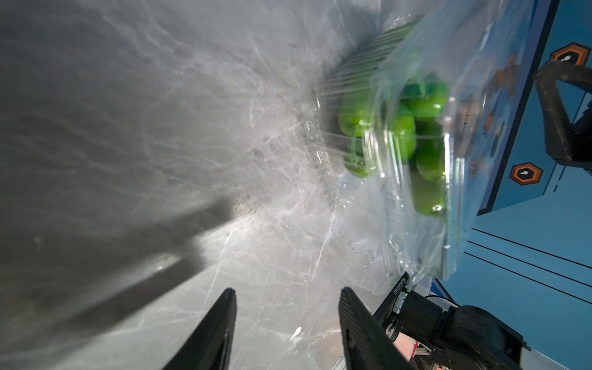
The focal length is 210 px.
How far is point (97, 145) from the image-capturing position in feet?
0.22

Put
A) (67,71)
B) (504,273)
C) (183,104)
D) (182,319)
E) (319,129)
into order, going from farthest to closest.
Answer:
(504,273) → (319,129) → (182,319) → (183,104) → (67,71)

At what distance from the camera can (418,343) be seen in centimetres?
35.2

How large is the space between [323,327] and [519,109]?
54.0 cm

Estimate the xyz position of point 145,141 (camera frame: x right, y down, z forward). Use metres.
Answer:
(-0.053, -0.014, 0.077)

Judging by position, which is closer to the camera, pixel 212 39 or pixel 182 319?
pixel 212 39

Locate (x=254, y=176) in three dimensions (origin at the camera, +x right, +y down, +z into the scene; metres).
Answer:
(-0.019, -0.003, 0.112)

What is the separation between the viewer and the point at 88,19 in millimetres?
60

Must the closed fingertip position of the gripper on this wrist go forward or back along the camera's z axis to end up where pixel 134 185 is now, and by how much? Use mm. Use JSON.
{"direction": "back", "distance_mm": 18}

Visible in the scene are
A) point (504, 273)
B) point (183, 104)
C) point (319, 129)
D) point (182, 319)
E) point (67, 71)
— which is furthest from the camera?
point (504, 273)

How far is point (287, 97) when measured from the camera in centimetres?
11.3

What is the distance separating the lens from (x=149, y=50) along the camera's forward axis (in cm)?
7.1

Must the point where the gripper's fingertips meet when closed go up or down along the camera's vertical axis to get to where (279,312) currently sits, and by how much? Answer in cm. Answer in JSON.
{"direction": "down", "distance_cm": 4.2}

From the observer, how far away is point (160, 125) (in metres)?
0.08

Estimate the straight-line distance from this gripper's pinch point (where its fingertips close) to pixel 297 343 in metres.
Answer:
0.12

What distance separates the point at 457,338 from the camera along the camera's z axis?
29.3cm

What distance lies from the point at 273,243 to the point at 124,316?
77mm

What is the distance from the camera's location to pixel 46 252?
0.07 m

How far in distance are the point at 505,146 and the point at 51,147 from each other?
0.65 meters

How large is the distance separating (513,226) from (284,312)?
59.3 centimetres

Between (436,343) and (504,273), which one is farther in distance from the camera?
(504,273)

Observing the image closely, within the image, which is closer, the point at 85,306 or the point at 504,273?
the point at 85,306

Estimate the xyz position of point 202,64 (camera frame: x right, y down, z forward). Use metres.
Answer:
(-0.035, -0.044, 0.083)

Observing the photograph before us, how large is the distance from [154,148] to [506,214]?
0.67 m

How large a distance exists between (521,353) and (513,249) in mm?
303

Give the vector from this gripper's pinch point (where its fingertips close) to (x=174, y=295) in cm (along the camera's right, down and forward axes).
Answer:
(-5.5, 0.0, 0.3)

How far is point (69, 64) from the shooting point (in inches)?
2.37
